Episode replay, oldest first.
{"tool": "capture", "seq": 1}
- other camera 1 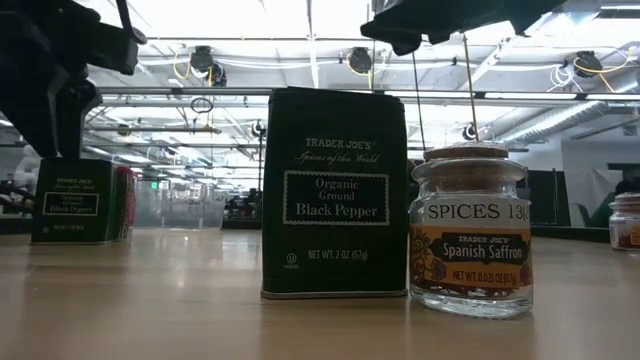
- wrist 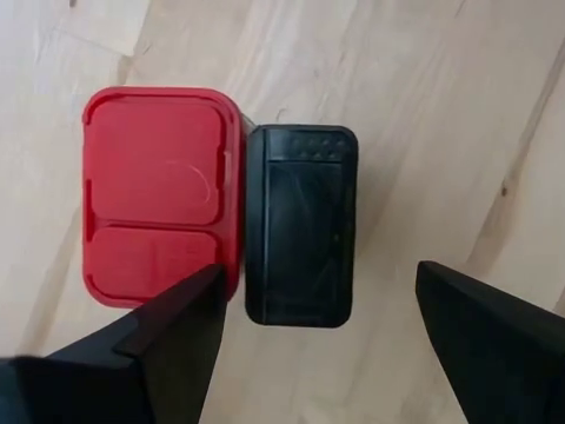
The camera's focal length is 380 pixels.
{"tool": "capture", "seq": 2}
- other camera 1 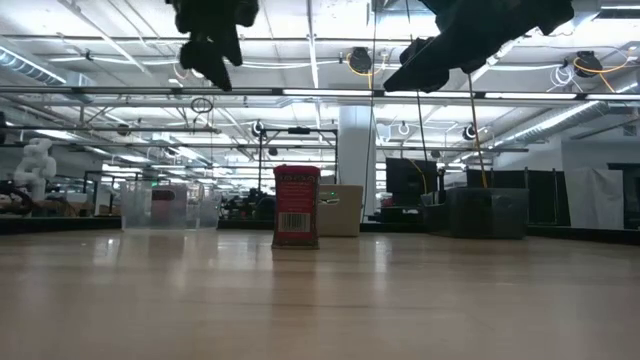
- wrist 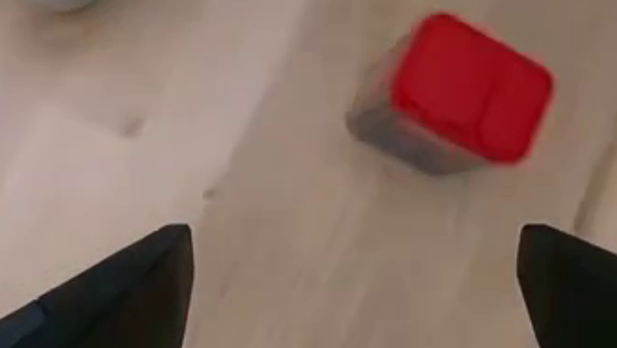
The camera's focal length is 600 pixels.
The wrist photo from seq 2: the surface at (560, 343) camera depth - 94 millimetres.
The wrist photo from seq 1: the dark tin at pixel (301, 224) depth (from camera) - 103 millimetres.
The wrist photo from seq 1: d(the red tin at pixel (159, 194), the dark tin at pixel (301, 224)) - 40 millimetres.
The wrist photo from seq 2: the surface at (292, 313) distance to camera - 308 millimetres.
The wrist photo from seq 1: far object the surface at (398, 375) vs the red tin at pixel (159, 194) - The surface at (398, 375).
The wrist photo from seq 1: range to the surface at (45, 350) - 204 millimetres.
